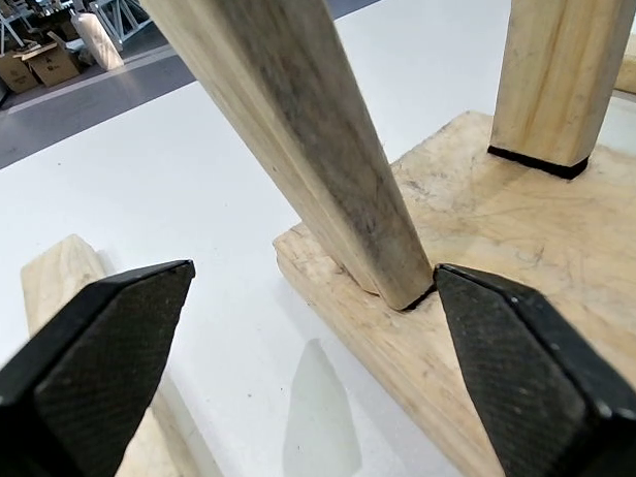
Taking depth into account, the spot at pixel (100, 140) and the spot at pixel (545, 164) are 40.9 cm apart.
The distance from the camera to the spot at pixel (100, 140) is 35.5 cm.
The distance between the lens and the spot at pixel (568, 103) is 11.9 cm.
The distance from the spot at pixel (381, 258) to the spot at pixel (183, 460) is 9.3 cm.
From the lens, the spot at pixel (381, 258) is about 9.2 cm away.
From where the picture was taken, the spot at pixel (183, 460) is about 10.0 cm away.
